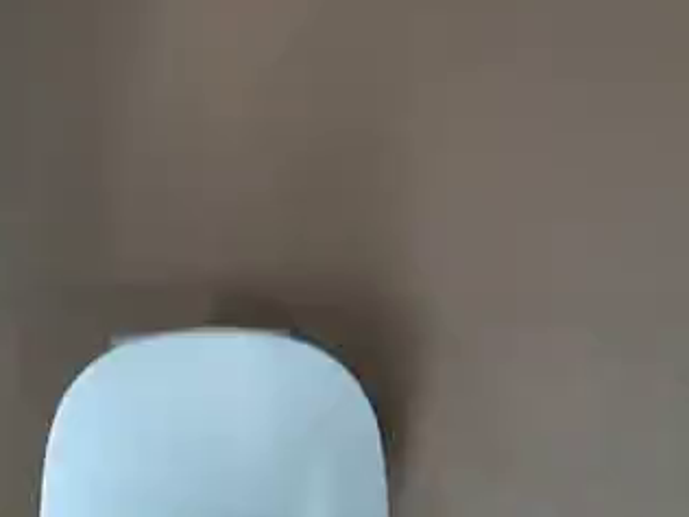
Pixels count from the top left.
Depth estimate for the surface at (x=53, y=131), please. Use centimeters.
14.8
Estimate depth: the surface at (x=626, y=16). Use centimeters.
15.1
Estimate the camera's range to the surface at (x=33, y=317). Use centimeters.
15.1
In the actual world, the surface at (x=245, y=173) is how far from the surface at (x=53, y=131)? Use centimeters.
3.5
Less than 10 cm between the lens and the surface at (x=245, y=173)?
No
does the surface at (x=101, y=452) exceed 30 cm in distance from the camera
No
